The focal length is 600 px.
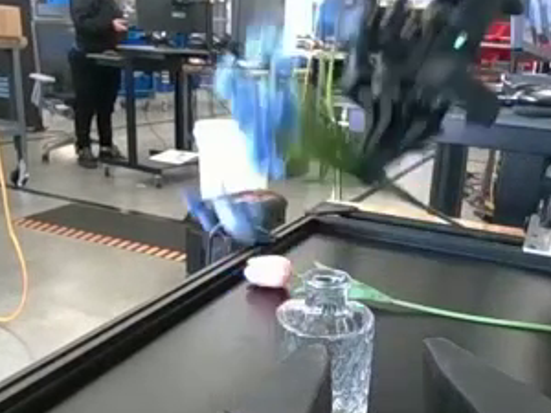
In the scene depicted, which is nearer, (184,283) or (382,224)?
(184,283)

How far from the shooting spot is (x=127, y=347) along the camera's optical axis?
49.2 cm

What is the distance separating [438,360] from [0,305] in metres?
2.658

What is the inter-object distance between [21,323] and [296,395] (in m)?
2.484

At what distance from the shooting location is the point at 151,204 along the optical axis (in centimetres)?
384.7

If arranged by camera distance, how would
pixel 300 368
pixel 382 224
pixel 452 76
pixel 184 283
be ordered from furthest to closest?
pixel 382 224
pixel 184 283
pixel 452 76
pixel 300 368

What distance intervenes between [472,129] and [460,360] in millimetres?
1016

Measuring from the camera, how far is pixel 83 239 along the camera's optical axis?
3.263 metres

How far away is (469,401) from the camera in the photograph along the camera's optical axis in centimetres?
7.6

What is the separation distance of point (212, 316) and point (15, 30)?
3794 mm

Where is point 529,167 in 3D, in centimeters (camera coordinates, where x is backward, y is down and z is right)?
(-103.4, -6.9, 45.4)

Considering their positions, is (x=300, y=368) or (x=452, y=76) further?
(x=452, y=76)

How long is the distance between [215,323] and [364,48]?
0.881 feet

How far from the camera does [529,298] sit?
607 mm

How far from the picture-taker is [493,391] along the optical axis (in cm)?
7.7

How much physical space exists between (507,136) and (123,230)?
2690mm

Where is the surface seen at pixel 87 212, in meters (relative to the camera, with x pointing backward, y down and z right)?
(-3.720, 0.041, -1.131)

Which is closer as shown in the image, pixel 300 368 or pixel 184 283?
pixel 300 368

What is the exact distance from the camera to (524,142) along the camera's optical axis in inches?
39.93

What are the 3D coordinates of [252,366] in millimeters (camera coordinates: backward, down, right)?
(-468, 127, -18)

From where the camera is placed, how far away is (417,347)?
1.644 feet

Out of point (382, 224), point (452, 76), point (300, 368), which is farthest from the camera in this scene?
point (382, 224)

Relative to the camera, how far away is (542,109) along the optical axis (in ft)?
3.326
